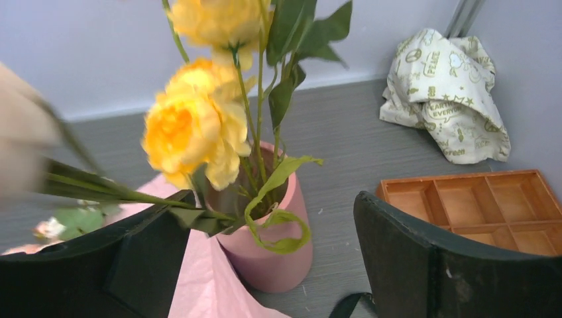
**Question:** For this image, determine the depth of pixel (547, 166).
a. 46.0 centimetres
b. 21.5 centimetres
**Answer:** a

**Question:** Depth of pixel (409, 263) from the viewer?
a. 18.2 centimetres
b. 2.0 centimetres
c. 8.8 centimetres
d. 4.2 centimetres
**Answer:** c

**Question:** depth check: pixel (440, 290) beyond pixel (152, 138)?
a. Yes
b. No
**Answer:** b

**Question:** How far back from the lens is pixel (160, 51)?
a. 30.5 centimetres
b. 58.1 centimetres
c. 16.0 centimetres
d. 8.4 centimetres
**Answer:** b

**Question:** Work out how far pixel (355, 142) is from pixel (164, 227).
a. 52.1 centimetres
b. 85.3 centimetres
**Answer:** a

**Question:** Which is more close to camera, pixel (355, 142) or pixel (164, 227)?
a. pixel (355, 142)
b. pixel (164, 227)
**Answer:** b

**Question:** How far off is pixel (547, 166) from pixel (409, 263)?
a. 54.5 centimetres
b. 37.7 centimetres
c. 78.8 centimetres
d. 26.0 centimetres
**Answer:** a

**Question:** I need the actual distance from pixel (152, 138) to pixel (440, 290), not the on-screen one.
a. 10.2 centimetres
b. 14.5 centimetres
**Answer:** b

